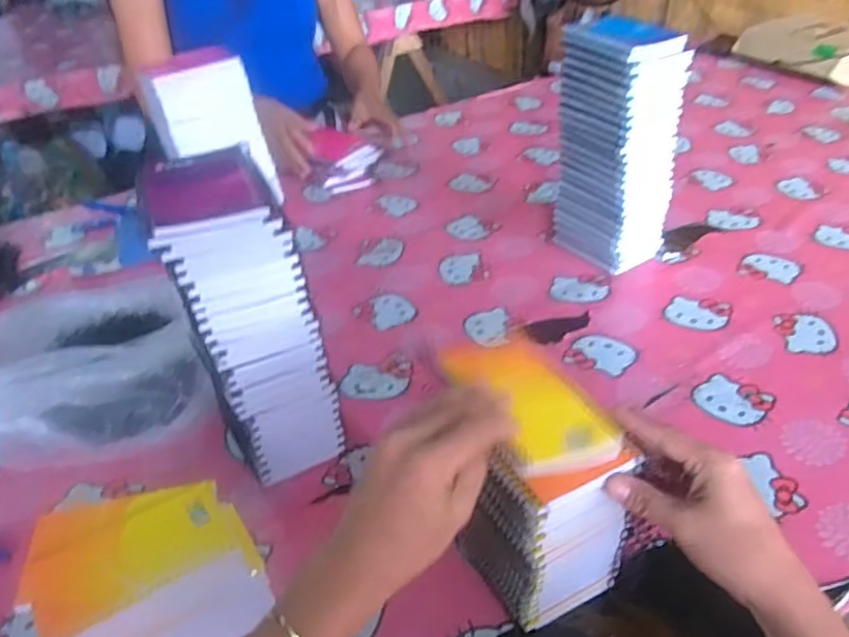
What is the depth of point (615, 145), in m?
0.840
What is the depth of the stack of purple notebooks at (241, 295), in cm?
60.6
